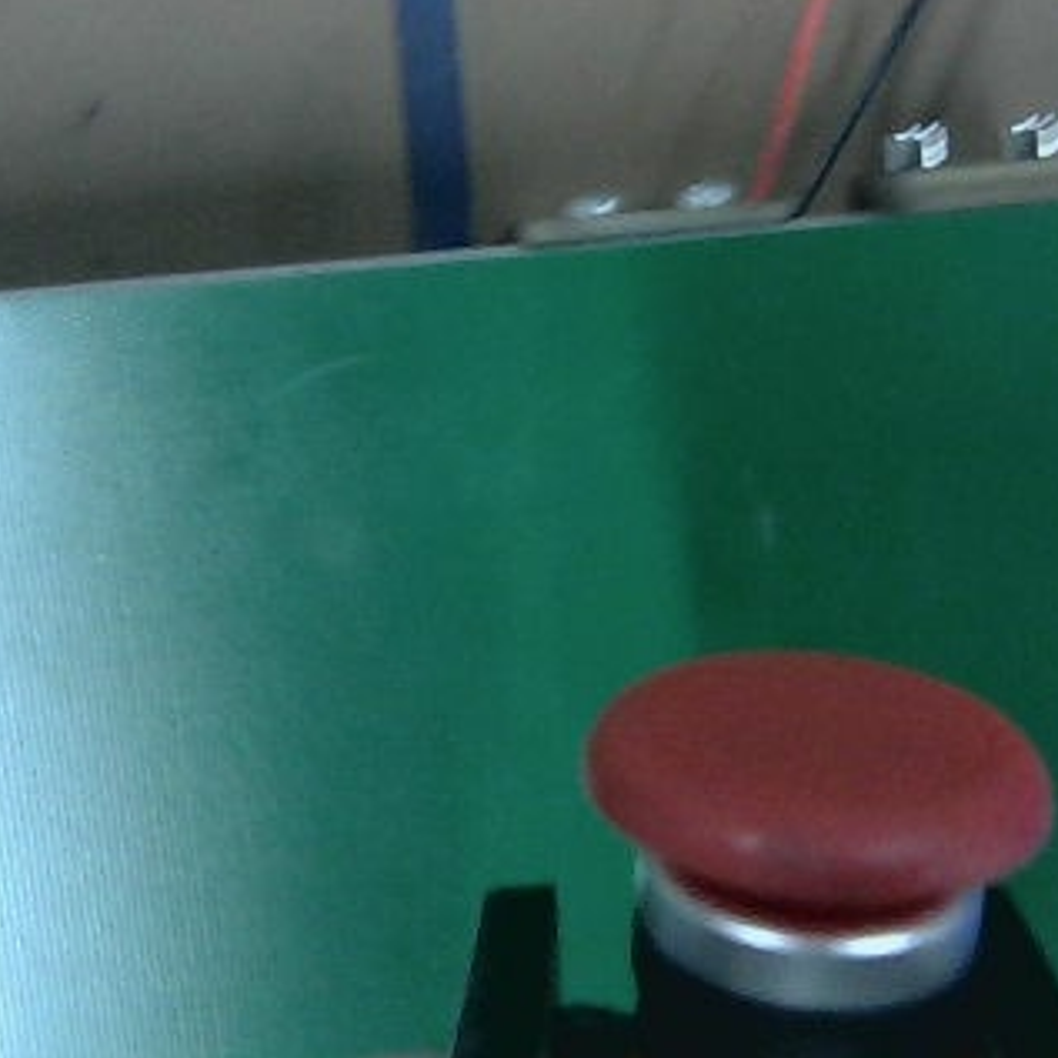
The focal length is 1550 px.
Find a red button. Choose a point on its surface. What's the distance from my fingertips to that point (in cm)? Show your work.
Where the fingertips would meet: pixel (744, 979), depth ≈ 16.0 cm
Red button: pixel (812, 789), depth ≈ 13.5 cm
Forward = object depth - fingertip depth = 13.5 - 16.0 = -2.5 cm
Right of the fingertips ≈ 0.4 cm
Down from the fingertips ≈ -2.6 cm
Straight-line distance = √(forward² + right² + down²) = √((-2.5)² + 0.4² + (-2.6)²) = 3.6 cm
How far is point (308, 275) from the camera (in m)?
0.19
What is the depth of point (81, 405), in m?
0.19
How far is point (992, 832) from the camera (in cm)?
13.2
